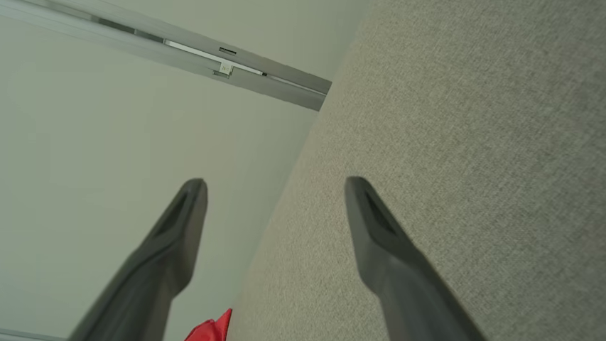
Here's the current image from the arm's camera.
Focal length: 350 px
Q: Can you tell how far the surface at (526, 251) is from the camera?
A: The depth is 158mm.
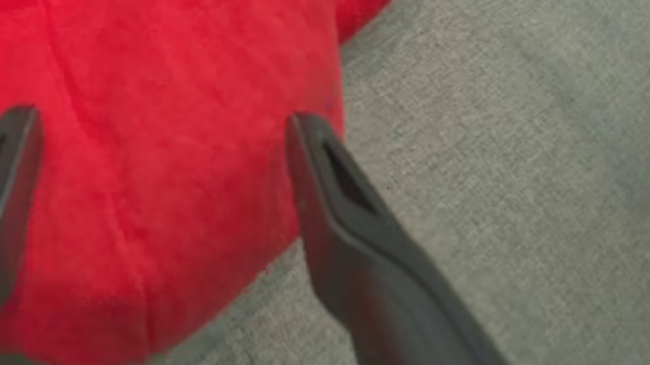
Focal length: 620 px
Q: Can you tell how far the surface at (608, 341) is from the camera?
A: The depth is 197mm.
